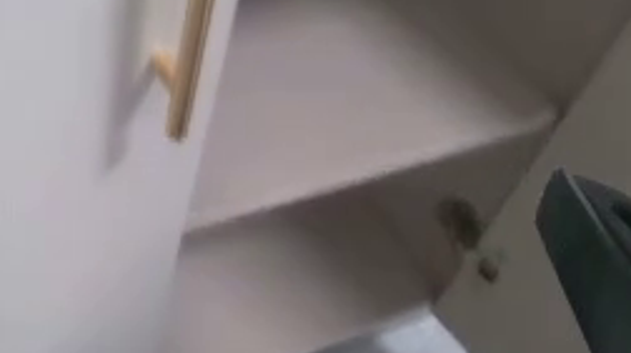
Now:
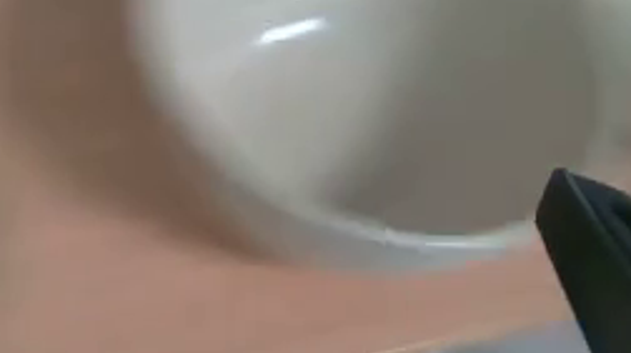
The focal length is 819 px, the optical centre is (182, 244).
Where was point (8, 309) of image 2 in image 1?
out of view
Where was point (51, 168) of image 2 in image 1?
out of view
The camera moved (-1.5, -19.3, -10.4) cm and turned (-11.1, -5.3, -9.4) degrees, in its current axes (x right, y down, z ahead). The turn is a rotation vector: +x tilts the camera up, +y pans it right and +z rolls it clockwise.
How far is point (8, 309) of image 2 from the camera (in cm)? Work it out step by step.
Match in image 1: out of view, so can't triangulate
Estimated depth ≈ 22.1 cm
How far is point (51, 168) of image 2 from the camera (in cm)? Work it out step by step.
Match in image 1: out of view, so can't triangulate
Estimated depth ≈ 24.2 cm
